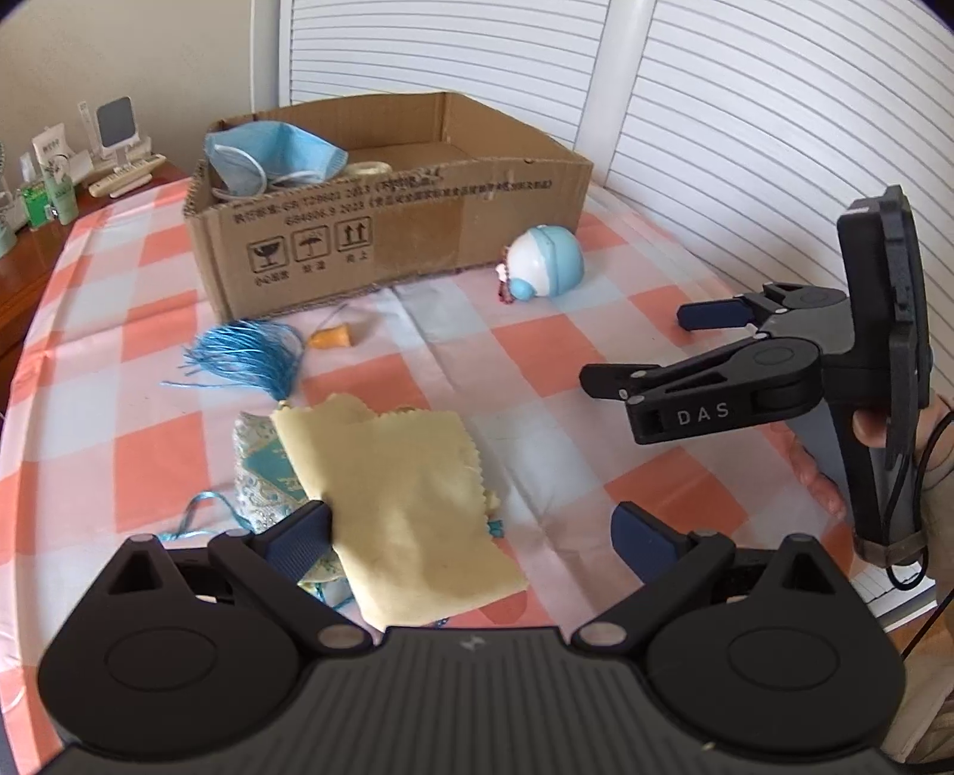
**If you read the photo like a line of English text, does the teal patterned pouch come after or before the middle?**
before

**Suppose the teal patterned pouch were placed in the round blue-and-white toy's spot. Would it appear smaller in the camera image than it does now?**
yes

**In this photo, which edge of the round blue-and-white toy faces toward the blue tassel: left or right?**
left

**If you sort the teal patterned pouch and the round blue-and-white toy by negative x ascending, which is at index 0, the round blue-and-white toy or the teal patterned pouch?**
the round blue-and-white toy

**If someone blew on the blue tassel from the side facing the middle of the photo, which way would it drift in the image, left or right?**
left

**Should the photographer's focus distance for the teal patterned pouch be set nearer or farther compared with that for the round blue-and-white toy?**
nearer

